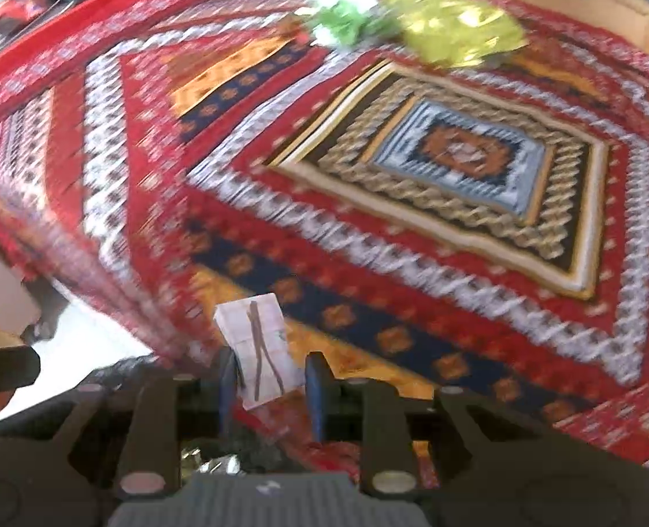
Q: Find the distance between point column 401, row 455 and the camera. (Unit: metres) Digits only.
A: 0.067
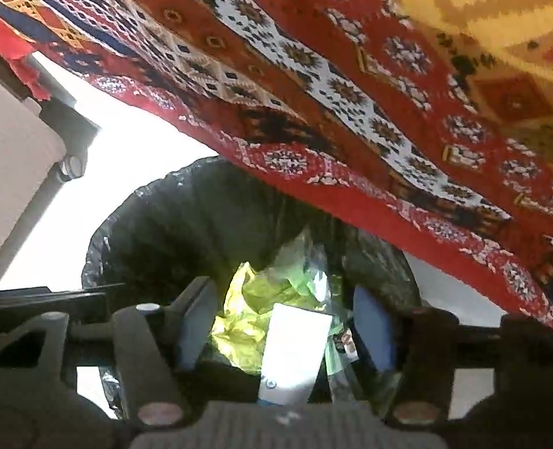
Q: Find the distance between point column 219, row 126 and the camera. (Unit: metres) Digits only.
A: 0.263
